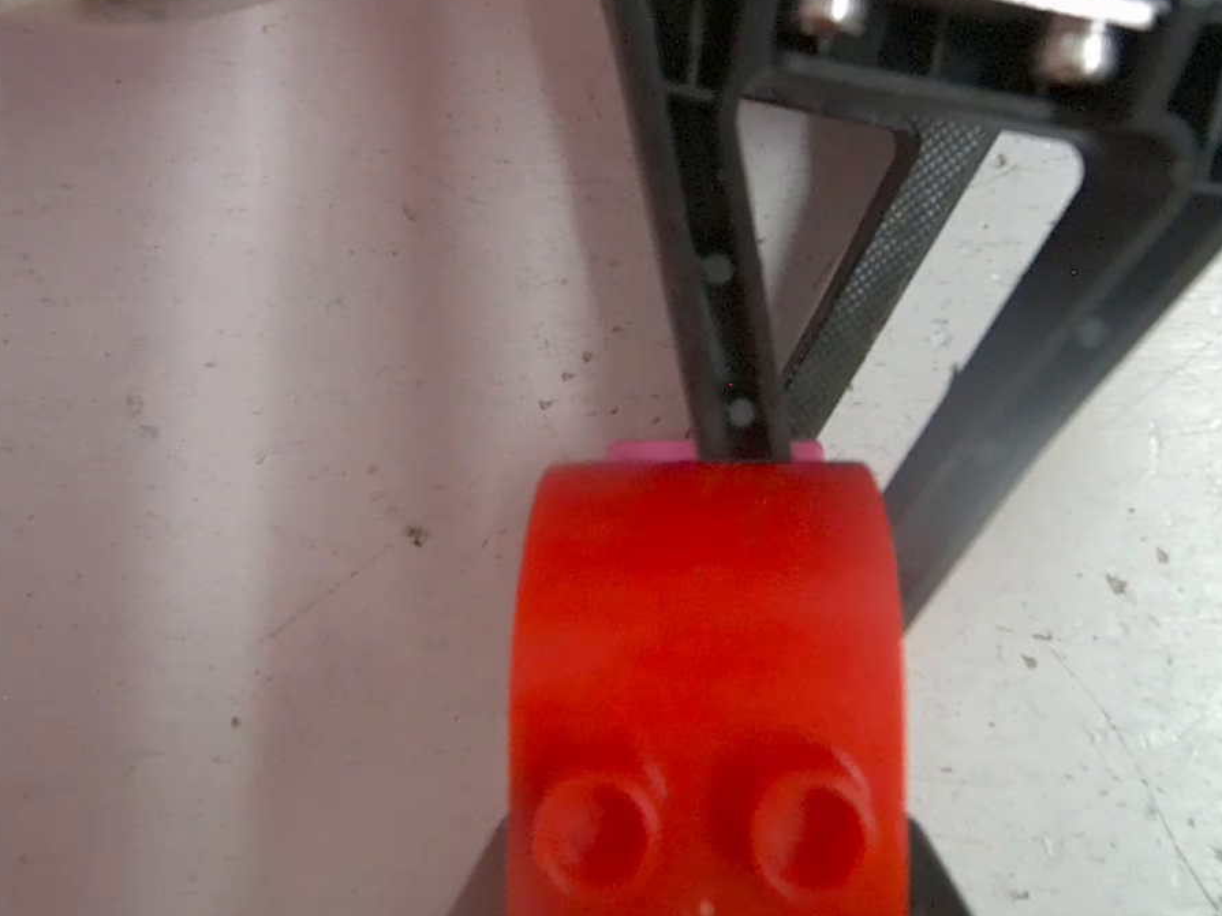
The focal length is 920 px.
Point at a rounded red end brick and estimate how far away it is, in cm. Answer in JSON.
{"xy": [705, 675], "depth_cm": 7.0}
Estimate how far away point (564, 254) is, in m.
0.17
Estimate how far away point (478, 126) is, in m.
0.17
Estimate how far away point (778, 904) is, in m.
0.07
